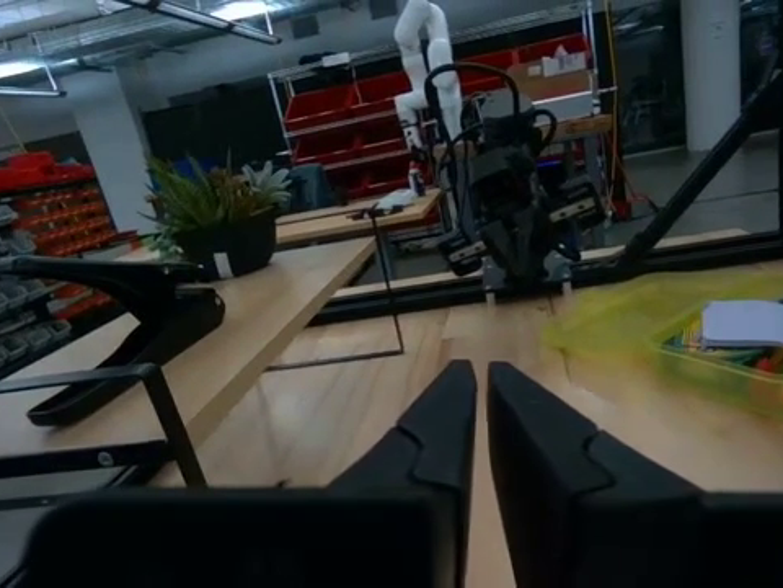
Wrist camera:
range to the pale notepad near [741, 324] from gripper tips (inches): 17.1
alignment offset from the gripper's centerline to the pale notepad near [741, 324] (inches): right 10.0 and down 4.8
